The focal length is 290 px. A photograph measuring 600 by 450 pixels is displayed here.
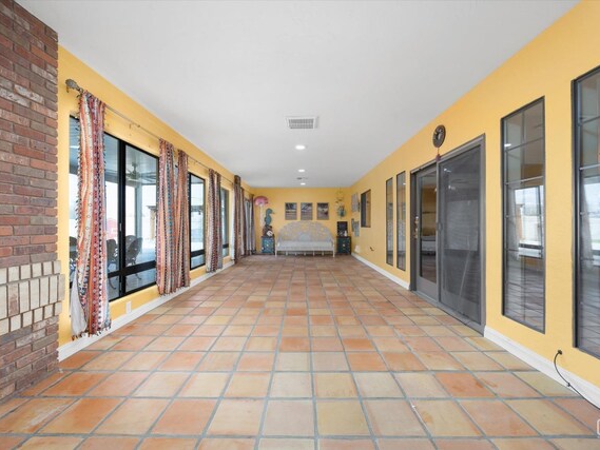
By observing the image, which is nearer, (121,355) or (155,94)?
(121,355)

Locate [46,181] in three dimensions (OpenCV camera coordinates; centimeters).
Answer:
(-192, -33, 218)

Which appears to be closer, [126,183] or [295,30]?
[295,30]

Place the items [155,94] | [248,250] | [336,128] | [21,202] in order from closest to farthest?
[21,202] < [155,94] < [336,128] < [248,250]

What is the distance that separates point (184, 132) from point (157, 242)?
188 centimetres

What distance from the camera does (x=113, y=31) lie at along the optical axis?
87.5 inches

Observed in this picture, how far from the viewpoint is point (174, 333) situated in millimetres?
3043

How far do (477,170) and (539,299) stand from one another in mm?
1452

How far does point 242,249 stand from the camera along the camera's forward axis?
355 inches

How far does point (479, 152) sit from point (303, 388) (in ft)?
9.62

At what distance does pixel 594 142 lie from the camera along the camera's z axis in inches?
73.4

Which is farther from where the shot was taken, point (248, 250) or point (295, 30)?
point (248, 250)

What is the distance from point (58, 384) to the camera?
6.85 feet

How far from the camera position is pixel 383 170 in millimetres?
6649

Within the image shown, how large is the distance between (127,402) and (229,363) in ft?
2.45

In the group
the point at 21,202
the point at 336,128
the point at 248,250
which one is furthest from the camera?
the point at 248,250

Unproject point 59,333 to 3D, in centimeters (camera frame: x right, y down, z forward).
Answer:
(-203, 92, 242)

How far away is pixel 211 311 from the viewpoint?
381 centimetres

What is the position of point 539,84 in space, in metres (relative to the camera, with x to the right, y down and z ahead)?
(1.89, -1.11, 2.26)

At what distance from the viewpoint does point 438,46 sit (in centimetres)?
239

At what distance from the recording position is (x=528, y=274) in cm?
243

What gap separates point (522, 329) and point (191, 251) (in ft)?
16.6

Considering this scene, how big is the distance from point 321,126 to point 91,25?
9.50 ft
